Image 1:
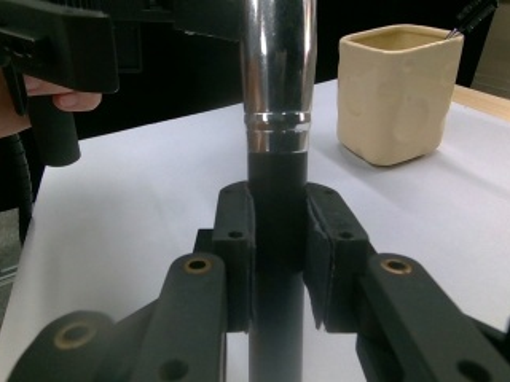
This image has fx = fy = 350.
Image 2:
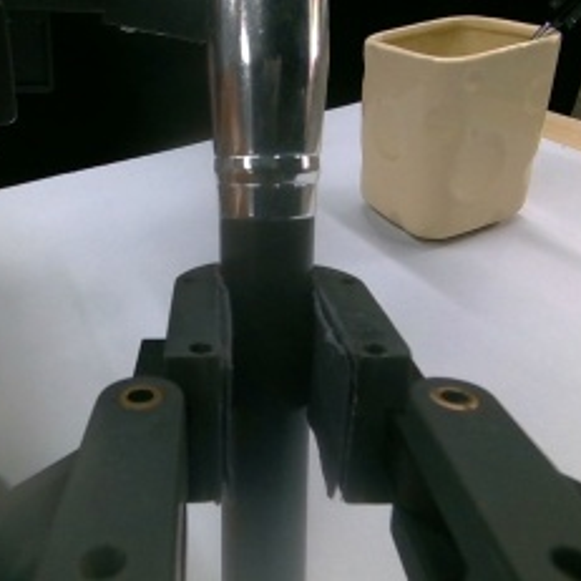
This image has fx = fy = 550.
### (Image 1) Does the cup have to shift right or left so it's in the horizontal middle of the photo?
Left.

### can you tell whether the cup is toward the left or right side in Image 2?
Right.

